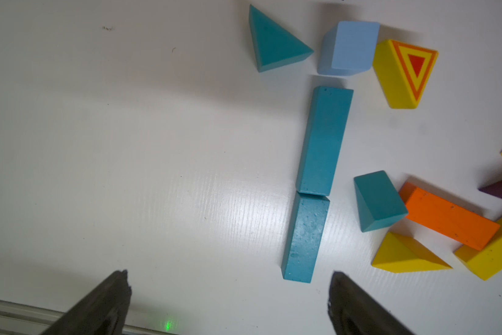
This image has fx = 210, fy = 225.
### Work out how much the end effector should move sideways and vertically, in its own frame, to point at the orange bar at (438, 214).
In gripper coordinates, pointing the fingers straight at the orange bar at (438, 214) calls for a shift of 19.5 cm to the right and 3.6 cm down.

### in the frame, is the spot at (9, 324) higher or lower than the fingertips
In the frame, the spot at (9, 324) appears lower than the fingertips.

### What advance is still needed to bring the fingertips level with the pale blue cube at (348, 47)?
10.8 cm from the fingertips.

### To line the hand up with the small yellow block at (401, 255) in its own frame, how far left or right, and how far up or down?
Shift 16.1 cm to the right and 6.7 cm down.

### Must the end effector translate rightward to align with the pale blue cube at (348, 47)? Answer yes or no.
yes

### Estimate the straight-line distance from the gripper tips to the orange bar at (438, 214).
About 21.7 cm from the orange bar at (438, 214).

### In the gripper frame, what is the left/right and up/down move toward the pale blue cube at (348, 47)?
To center the pale blue cube at (348, 47) on the tool axis, the gripper moves 8.8 cm to the right and 9.3 cm up.

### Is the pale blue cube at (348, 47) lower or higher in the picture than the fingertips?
The pale blue cube at (348, 47) is higher in the picture.

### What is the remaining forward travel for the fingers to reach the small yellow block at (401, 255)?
Still 7.3 cm.

